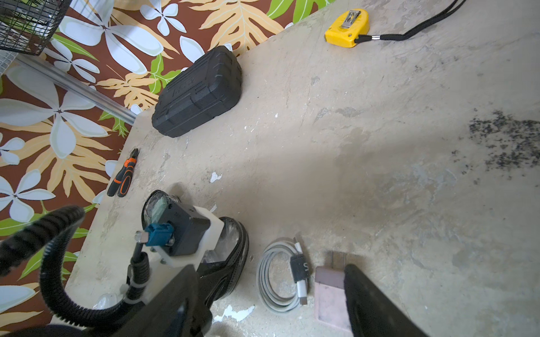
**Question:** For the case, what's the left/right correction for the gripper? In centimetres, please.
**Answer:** About 13.7 cm left, I think.

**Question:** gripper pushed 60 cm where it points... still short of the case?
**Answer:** No

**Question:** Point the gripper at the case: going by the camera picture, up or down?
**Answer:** Shift up.

